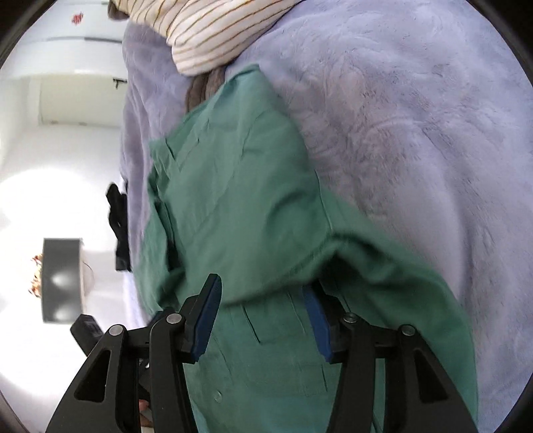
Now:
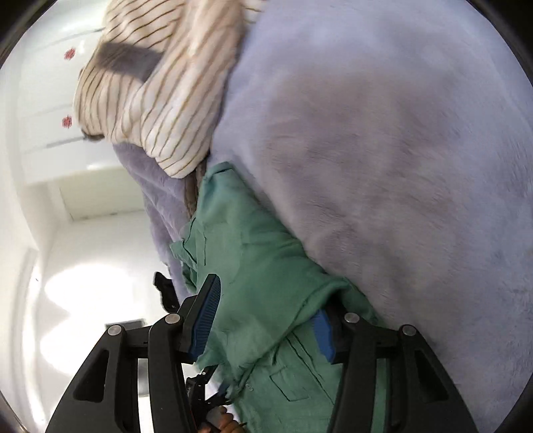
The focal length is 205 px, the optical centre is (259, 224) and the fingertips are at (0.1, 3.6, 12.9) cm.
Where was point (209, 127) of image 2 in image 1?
[254, 33]
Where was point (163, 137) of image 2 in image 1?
[202, 24]
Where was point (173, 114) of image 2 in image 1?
[230, 6]
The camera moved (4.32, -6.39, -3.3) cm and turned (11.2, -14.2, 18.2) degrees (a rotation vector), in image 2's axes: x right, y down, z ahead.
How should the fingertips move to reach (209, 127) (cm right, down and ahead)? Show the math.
Same point in image 1: (254, 33)
Lens distortion: too large to triangulate
Depth by eye ≈ 25.7 cm
Right of the camera ≈ -7.0 cm
Down from the camera ≈ -13.6 cm
From the fingertips = (right, down, depth) − fingertips = (-7.0, -13.6, 25.7) − (0.1, 3.6, 12.9) = (-7.1, -17.2, 12.8) cm
Between the fingers? no
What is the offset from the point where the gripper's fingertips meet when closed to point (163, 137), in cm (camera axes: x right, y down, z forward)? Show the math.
Same point in image 1: (202, 24)
Lens distortion: too large to triangulate
Depth by eye ≈ 25.7 cm
Right of the camera ≈ -14.1 cm
Down from the camera ≈ -12.7 cm
From the fingertips = (right, down, depth) − fingertips = (-14.1, -12.7, 25.7) − (0.1, 3.6, 12.9) = (-14.2, -16.3, 12.8) cm
Between the fingers? no
